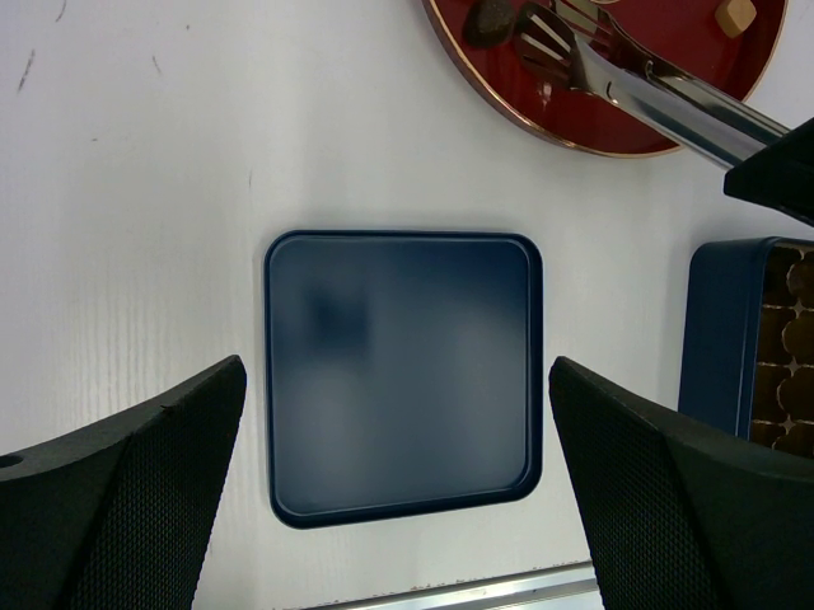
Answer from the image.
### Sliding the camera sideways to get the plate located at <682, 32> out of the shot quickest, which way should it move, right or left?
Left.

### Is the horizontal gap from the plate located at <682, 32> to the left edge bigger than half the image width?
Yes.

